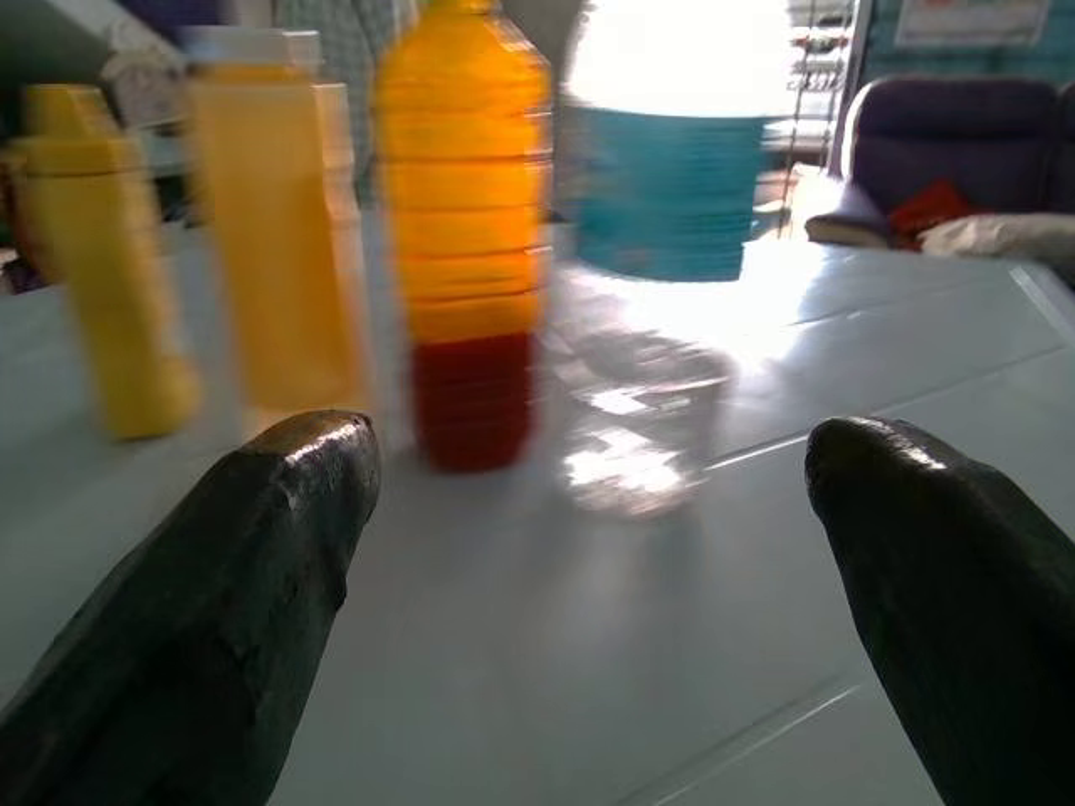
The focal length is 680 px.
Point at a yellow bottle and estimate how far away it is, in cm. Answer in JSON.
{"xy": [94, 210], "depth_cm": 26.0}
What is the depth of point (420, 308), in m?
0.242
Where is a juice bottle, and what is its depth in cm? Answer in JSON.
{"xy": [464, 84], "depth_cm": 21.3}
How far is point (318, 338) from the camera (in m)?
0.254
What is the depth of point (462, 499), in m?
0.259
